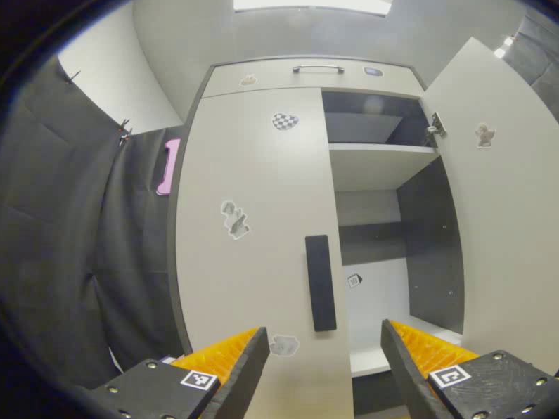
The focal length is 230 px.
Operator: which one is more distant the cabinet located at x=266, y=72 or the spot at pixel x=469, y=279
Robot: the cabinet located at x=266, y=72
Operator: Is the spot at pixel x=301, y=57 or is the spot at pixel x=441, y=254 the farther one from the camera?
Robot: the spot at pixel x=301, y=57
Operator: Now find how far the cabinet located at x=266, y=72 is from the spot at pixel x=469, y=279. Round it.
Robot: 67 centimeters
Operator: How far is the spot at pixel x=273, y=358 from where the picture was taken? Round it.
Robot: 28 centimeters
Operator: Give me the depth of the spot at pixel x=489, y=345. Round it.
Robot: 19 centimeters
